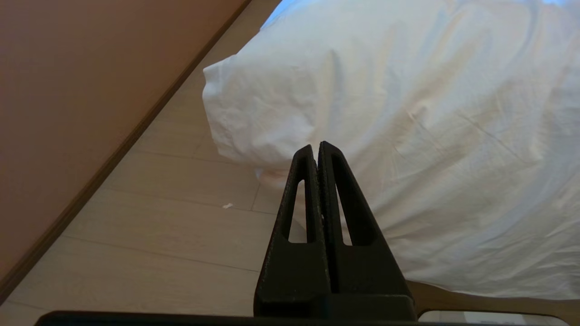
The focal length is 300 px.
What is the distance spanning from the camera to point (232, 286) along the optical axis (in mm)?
832

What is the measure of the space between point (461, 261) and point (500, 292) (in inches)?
3.74

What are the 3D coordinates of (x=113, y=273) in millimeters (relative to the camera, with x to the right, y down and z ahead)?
(-525, 313, 858)

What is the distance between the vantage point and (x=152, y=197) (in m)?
1.030

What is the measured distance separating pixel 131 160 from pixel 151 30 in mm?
593

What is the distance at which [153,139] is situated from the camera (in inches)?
48.12

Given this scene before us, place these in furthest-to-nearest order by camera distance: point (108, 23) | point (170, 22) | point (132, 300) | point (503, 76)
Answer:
point (170, 22)
point (108, 23)
point (132, 300)
point (503, 76)

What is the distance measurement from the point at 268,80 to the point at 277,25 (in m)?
0.104

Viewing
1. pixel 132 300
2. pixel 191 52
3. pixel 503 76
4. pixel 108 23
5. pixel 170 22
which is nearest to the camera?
pixel 503 76

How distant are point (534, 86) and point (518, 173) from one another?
0.425 feet

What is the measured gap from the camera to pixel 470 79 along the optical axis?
441 millimetres

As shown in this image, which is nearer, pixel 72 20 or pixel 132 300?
pixel 132 300

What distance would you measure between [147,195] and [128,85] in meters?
0.488

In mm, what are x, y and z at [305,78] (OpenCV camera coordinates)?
(22, -144, 480)

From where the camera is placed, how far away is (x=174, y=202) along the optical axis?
1.016 m

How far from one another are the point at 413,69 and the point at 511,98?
147mm

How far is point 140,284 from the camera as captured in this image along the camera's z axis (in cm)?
83.8

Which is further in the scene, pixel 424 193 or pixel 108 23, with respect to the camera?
pixel 108 23

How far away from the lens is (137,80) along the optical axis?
4.076 feet

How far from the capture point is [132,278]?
0.848 meters

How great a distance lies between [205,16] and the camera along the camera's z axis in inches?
67.70

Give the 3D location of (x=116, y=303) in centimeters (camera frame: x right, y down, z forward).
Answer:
(-48.4, 37.7, 80.5)

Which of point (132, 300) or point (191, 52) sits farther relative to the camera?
point (191, 52)
